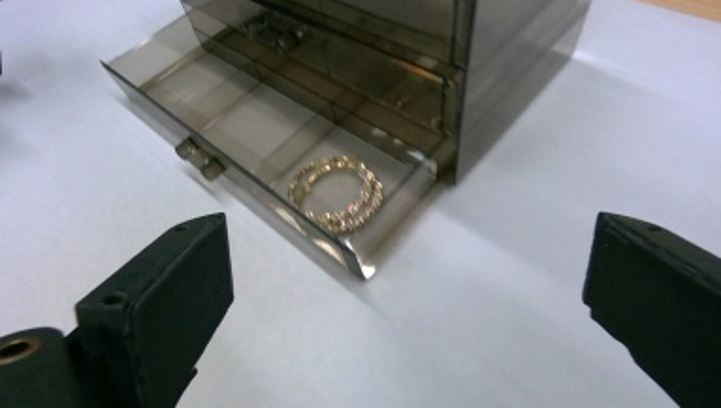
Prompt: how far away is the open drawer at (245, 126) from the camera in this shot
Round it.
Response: Close to 26 cm.

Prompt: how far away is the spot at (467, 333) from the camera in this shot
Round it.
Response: Close to 17 cm.

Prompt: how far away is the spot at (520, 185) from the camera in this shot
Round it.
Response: Close to 21 cm.

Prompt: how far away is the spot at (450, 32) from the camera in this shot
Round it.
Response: Close to 14 cm.

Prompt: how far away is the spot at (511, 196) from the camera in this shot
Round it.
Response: Close to 21 cm.

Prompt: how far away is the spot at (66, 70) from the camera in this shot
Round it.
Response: Close to 33 cm.

